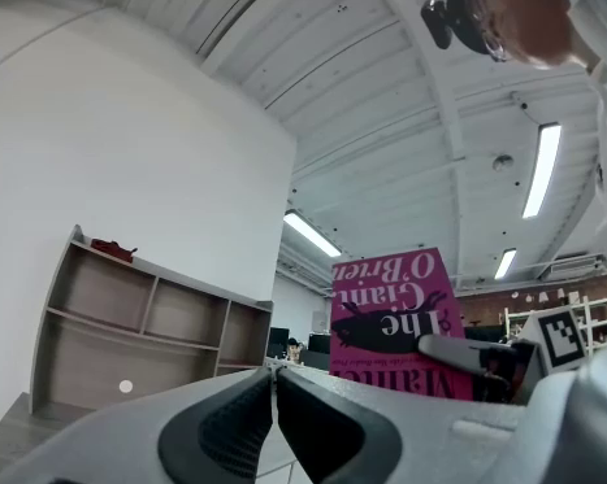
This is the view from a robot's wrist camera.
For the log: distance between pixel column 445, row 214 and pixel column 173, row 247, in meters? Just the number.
3.008

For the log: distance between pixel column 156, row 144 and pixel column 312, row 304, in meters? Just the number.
5.196

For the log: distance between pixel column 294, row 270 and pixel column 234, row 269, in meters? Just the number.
3.673

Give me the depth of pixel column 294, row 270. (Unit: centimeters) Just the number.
456.8

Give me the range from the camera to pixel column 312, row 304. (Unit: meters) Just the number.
5.336

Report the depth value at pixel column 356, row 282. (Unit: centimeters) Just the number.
26.7

